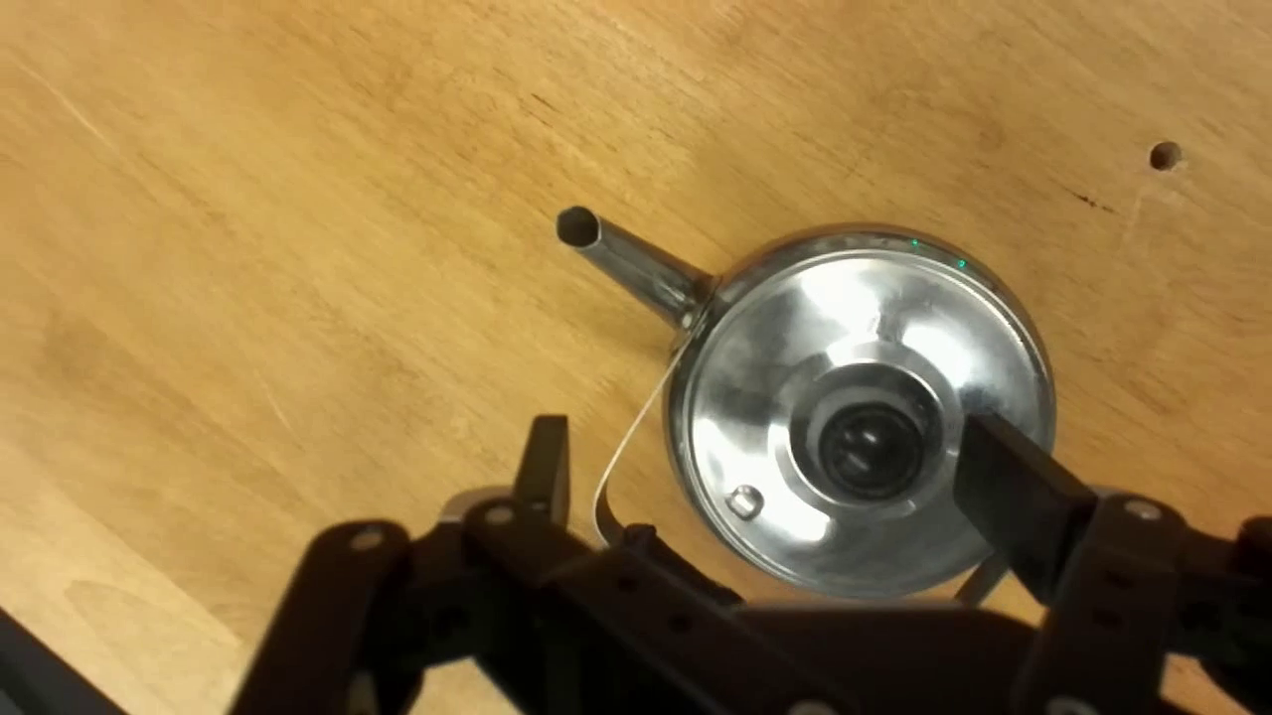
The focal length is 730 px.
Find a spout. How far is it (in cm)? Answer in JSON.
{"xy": [641, 268], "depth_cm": 21.8}
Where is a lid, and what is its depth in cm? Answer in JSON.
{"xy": [765, 349], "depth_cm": 19.3}
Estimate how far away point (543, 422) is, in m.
0.149
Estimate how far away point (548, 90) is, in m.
0.276
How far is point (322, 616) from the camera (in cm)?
8.9
